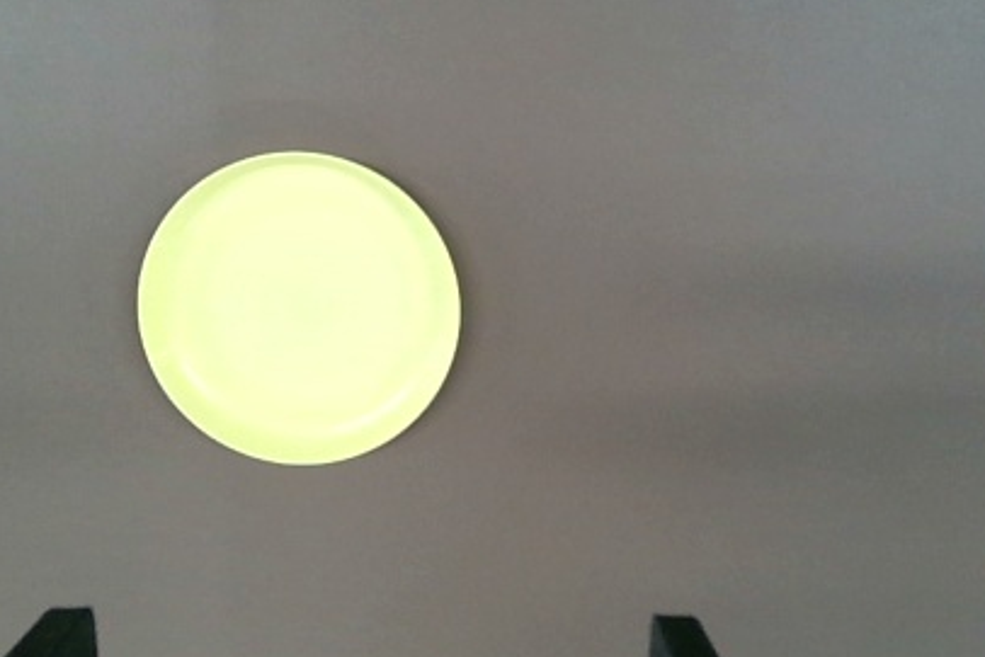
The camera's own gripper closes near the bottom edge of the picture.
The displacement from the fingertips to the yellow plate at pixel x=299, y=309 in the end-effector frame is 2.8 in left, 0.3 in up and 15.5 in forward.
